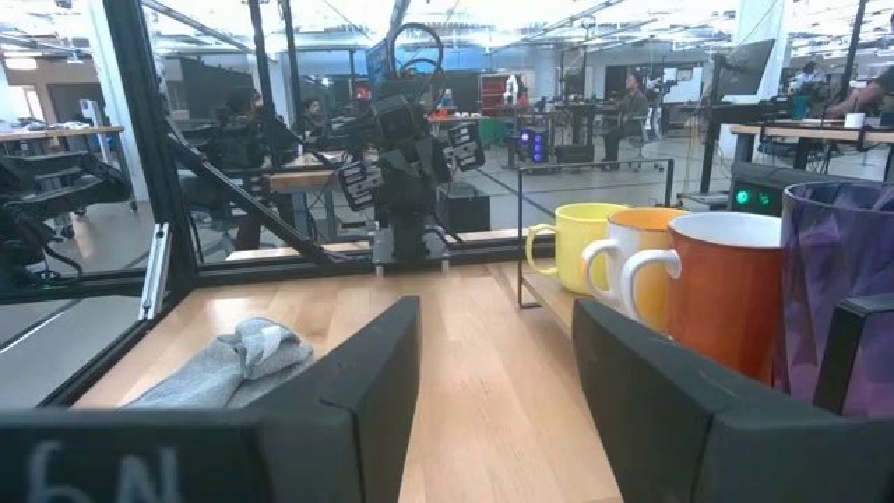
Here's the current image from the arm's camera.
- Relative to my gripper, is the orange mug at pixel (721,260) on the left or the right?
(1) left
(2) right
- 2
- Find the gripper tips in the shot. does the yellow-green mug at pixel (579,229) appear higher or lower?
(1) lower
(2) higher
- 2
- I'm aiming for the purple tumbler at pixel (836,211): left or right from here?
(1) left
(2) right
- 2
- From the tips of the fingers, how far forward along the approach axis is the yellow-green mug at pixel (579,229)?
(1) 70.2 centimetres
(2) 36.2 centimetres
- 2
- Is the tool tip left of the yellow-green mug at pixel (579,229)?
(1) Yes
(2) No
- 1
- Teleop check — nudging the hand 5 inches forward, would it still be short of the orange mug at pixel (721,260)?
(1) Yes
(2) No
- 1
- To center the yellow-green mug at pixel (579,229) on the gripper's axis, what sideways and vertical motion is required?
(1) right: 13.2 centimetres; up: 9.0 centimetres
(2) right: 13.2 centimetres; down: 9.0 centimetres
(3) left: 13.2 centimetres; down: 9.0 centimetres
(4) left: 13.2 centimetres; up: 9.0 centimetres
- 2
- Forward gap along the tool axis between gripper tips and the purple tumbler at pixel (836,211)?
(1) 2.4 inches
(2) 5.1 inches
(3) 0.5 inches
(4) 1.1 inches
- 2
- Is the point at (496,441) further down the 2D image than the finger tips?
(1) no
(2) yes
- 2
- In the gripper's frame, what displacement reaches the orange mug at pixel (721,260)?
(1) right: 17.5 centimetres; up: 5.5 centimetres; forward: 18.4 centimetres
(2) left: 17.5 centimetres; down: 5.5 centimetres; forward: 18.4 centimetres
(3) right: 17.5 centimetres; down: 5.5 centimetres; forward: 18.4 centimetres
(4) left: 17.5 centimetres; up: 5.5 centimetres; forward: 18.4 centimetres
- 3
